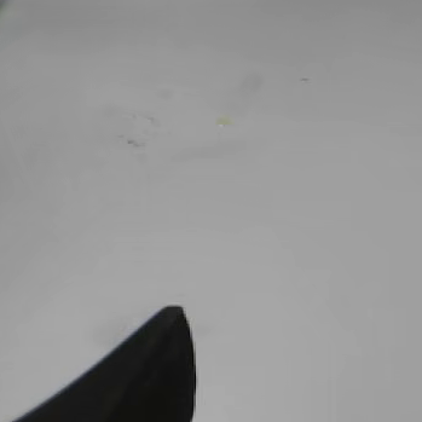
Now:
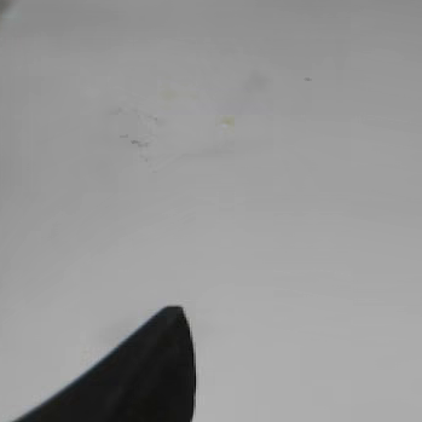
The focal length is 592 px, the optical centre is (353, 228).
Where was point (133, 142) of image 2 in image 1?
[129, 142]
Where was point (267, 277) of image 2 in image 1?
[265, 278]
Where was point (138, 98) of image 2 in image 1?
[134, 98]
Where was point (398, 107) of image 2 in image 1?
[395, 107]
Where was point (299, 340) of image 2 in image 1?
[297, 341]
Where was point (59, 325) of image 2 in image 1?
[56, 326]
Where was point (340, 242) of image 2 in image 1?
[338, 242]
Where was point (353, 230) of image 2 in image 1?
[351, 230]
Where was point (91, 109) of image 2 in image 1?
[87, 109]
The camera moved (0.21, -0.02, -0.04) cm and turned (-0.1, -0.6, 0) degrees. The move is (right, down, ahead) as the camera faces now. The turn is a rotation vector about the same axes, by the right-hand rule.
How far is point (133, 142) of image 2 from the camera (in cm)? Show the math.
Match in image 1: (129, 142)
Lens distortion: small
With the camera's turn undone = (129, 142) rotated by (0.1, 0.6, 0) degrees = (136, 141)
Shift in x = 136 − 133 = 3 px, too small to triangulate
Depth ≈ 41.9 cm
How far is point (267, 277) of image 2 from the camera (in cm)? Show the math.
Match in image 1: (265, 278)
Lens distortion: small
With the camera's turn undone = (265, 278) rotated by (0.1, 0.6, 0) degrees = (271, 277)
Shift in x = 271 − 267 = 4 px, too small to triangulate
Depth ≈ 35.1 cm
